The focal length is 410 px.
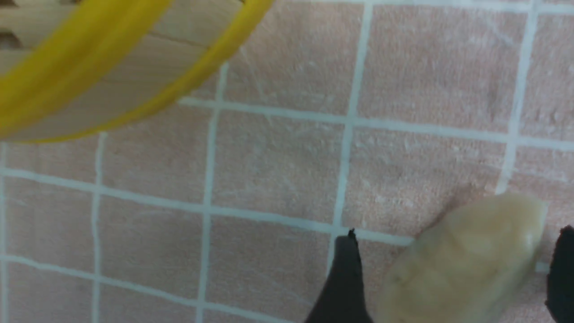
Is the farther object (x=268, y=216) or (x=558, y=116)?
(x=268, y=216)

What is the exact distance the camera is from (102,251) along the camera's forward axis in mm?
167

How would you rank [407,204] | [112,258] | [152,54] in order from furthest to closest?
[112,258] → [407,204] → [152,54]

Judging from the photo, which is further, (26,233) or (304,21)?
(26,233)

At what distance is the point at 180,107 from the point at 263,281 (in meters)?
0.071

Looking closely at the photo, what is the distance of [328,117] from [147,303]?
0.345 ft

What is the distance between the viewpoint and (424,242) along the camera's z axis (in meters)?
0.128

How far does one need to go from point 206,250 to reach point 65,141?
0.072m

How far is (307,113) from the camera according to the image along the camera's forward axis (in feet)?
0.453

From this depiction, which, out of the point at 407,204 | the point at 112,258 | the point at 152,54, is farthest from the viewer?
the point at 112,258

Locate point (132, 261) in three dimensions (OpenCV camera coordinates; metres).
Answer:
(-0.065, 0.037, 0.164)

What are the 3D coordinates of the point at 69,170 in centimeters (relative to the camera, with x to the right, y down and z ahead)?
(-9.1, 0.1, 16.5)

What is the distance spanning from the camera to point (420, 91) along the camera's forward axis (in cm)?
12.9

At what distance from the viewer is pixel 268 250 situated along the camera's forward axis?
149mm

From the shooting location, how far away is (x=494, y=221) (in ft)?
0.384

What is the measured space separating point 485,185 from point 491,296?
0.033 meters

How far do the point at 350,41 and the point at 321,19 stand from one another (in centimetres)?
1.2

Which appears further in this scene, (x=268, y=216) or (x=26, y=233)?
(x=26, y=233)

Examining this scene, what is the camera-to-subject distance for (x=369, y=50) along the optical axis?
13.1cm

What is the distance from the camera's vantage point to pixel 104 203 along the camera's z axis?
0.163 m

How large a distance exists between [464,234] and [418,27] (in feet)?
0.211

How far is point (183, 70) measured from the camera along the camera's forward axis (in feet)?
0.427

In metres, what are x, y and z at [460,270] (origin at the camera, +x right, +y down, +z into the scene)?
(0.048, 0.030, 0.120)
